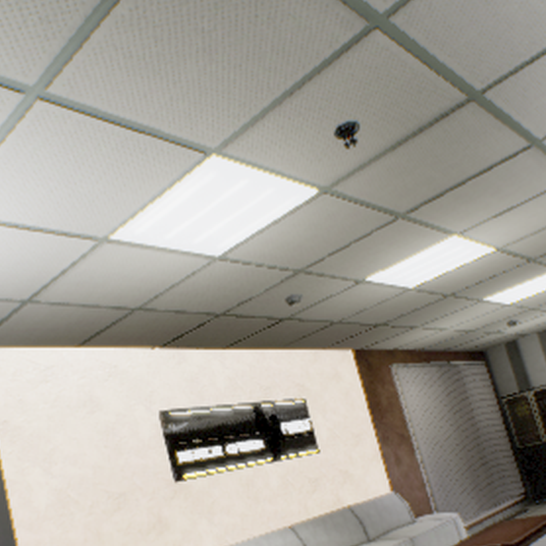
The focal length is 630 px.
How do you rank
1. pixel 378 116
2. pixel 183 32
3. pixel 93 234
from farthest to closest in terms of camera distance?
pixel 93 234, pixel 378 116, pixel 183 32

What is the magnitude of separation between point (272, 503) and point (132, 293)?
3362 millimetres

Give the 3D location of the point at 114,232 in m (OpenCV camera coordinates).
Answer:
(-0.98, -0.21, 3.95)

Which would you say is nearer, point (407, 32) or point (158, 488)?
point (407, 32)

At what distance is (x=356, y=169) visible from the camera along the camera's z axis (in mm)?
4086

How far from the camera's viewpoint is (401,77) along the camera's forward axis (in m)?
3.30

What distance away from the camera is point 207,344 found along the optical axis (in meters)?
6.98

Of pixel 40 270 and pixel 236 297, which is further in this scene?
pixel 236 297

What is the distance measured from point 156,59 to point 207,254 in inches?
80.7

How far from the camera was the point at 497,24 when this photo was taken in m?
3.14

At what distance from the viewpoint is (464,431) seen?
36.4 feet

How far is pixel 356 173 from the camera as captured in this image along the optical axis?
4104 millimetres

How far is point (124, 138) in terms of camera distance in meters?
3.10

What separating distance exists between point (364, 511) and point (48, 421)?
4.44 m

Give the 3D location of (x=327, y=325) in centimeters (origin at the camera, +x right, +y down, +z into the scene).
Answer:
(63, 67, 760)

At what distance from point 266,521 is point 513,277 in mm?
4145

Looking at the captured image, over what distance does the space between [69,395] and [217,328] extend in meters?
1.66

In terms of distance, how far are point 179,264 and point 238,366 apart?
3087mm

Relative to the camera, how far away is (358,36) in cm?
295

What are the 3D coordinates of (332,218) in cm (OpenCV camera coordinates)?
(41, -33, 465)

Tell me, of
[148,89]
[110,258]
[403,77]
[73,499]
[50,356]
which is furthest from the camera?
[50,356]

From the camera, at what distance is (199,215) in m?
4.02

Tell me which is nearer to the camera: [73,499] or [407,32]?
[407,32]
